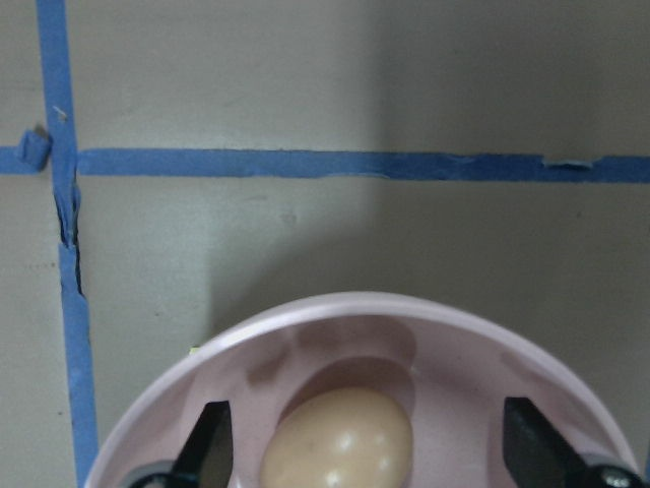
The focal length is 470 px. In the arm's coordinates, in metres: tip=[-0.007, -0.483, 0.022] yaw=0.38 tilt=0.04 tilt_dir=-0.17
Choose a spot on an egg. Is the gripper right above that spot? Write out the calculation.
Egg: pixel (340, 443)
Going straight down, the gripper lands at: (364, 414)
Error right in the image ≈ -0.009 m
Error up in the image ≈ -0.003 m
Image right, in the arm's axes = (cos(yaw), sin(yaw)) = (cos(0.38), sin(0.38)) = (0.929, 0.371)
Image up, in the arm's axes = (-sin(yaw), cos(yaw)) = (-0.371, 0.929)
Move = error right × image right + error up × image up = -0.009 × (0.929, 0.371) + (-0.003) × (-0.371, 0.929) = (-0.007, -0.006) m
New position = tip + move = (-0.007, -0.483) + (-0.007, -0.006) = (-0.014, -0.489) m
Distance to move = √((-0.007)² + (-0.006)²) = 0.009 m
Lined up (within 0.02 m)? 0.009 < 0.02, so yes
